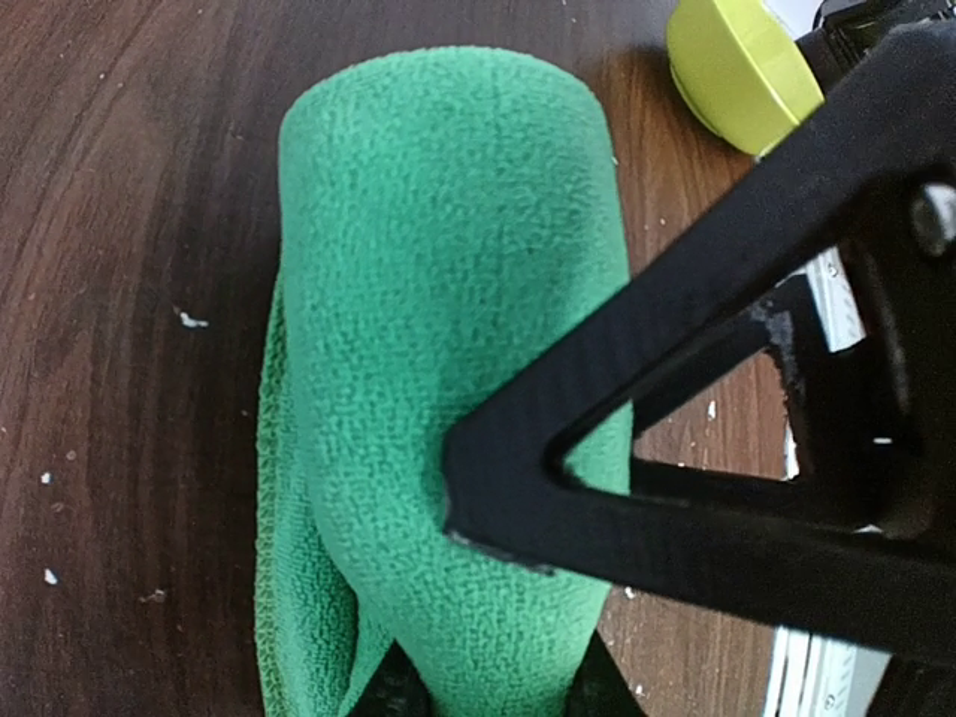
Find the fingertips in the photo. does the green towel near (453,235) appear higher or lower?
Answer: In the photo, the green towel near (453,235) appears higher than the fingertips.
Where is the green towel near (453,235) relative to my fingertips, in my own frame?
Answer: Move 6 millimeters left, 77 millimeters up and 2 millimeters forward.
